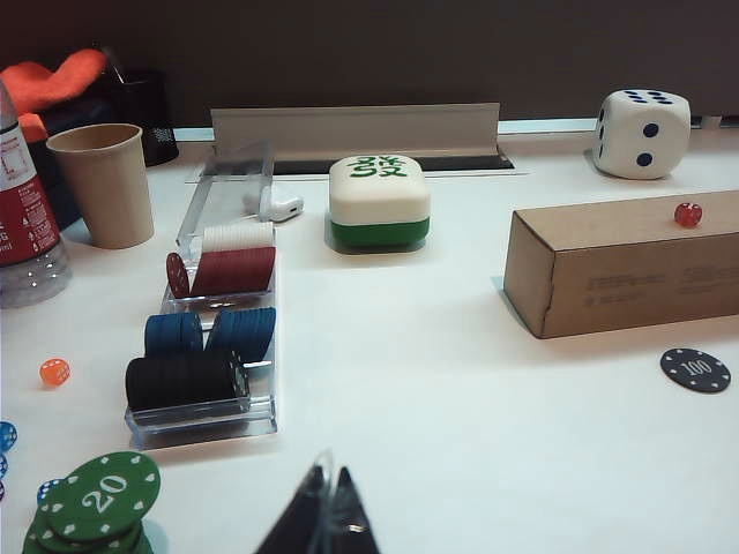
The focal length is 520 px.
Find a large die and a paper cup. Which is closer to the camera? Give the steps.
Large die: at (642, 129), depth ≈ 56.4 cm
Paper cup: at (98, 156), depth ≈ 41.7 cm
Compare the depths: 41.7 < 56.4
Closer to the camera: paper cup
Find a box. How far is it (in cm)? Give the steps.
Position in the image: (602, 266)
Edges: (617, 202), (629, 327)
Span in pixels = √((629 - 617)² + (327 - 202)²) = 126 px
Actual span ≈ 8.8 cm
Depth = focal length · actual span / span in pixels = 520 · 8.8 / 126 = 36.3 cm
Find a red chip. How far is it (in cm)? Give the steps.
Position in the image: (178, 279)
Edges: (172, 252), (181, 296)
Span in pixels = √((181 - 172)² + (296 - 252)²) = 45 px
Actual span ≈ 3.3 cm
Depth = focal length · actual span / span in pixels = 520 · 3.3 / 45 = 38.1 cm
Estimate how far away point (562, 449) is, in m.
0.28
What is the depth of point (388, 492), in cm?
25.6
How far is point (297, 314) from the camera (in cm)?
38.3
